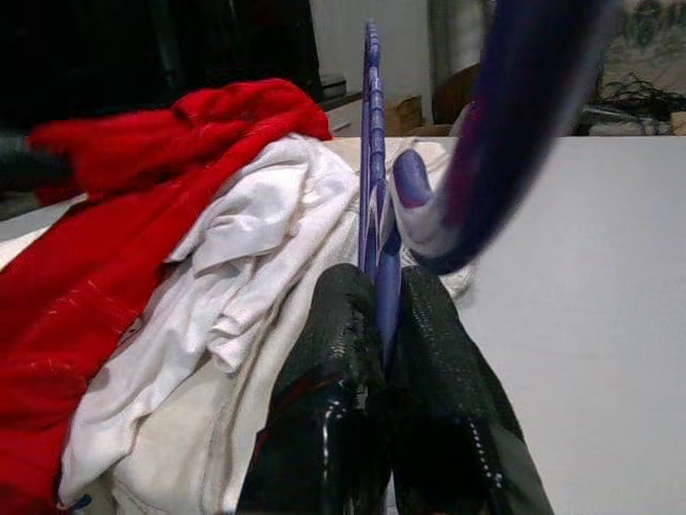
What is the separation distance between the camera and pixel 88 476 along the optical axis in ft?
0.795

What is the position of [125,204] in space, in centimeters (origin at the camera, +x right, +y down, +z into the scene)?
(-15.6, -3.5, 31.7)

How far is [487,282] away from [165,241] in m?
0.245

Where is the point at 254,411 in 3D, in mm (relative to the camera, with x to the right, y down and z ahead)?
(-45, 83, 227)

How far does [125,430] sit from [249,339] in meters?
0.088

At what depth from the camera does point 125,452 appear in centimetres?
24.4

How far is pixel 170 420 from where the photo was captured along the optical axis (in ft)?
0.828

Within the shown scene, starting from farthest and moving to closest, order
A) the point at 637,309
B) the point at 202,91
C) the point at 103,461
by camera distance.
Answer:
the point at 202,91 > the point at 637,309 > the point at 103,461

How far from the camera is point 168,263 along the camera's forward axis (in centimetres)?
29.8

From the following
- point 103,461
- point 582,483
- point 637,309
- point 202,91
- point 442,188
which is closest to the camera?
point 442,188

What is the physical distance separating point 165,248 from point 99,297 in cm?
4.9

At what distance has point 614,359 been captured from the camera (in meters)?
0.260

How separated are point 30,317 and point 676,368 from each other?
0.406 m

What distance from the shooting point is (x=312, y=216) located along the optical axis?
0.296 m

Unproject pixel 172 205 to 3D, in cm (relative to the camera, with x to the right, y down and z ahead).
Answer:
(-11.7, -3.3, 30.4)

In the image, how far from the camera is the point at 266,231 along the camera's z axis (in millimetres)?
287

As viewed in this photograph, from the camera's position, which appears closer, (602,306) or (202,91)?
(602,306)

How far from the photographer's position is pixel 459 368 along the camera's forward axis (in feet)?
0.206

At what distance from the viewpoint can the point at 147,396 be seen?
26.5 cm

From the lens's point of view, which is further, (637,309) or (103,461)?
(637,309)

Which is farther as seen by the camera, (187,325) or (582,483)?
(187,325)

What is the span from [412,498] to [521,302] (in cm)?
28.9
